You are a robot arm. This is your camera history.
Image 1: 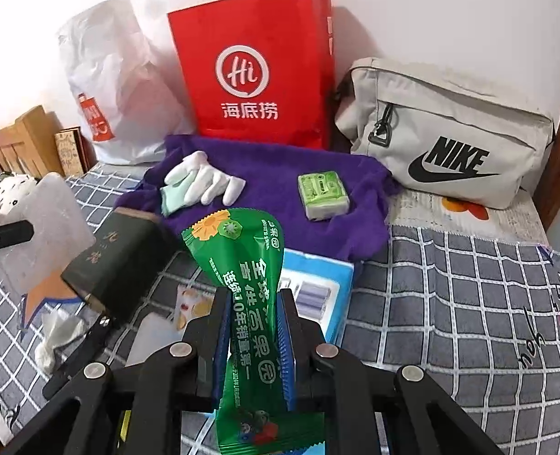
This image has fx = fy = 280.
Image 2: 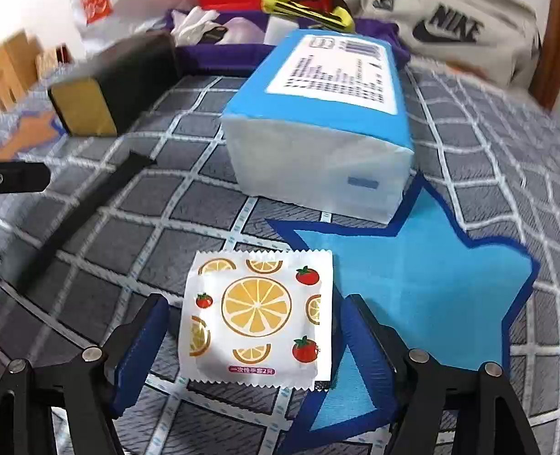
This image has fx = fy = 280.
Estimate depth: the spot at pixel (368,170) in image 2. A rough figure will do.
12 centimetres
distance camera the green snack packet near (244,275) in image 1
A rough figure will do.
12 centimetres
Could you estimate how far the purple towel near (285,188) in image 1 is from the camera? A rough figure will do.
40 centimetres
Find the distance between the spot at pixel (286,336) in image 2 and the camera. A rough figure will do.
11 centimetres
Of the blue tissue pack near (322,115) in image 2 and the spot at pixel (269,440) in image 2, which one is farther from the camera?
the blue tissue pack near (322,115) in image 2
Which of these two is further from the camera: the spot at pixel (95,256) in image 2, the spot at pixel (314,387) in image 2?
the spot at pixel (95,256) in image 2
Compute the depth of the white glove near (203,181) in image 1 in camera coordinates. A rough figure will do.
39 centimetres
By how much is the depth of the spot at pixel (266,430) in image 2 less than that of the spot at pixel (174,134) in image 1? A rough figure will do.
38 centimetres
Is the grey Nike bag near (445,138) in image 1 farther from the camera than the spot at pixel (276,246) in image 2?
yes
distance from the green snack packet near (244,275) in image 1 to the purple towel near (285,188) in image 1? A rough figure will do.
29 centimetres
